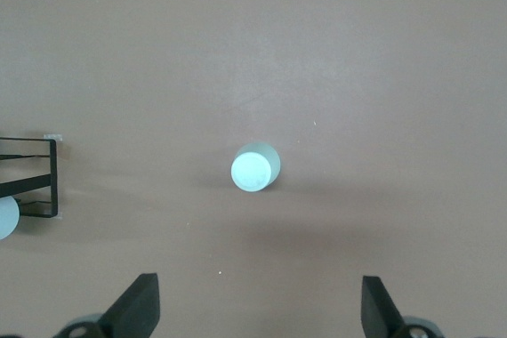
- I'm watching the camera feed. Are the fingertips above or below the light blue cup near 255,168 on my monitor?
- The fingertips appear below the light blue cup near 255,168 in the picture.
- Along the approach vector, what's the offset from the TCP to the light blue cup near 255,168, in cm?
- Counting only the direction the gripper points, the light blue cup near 255,168 is ahead of the jaw tips by 32.2 cm.
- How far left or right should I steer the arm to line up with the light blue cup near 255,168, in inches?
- The arm's lateral step to align the jaws with the light blue cup near 255,168 is 1.2 in left.
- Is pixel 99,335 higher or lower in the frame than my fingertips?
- In the frame, pixel 99,335 appears lower than the fingertips.
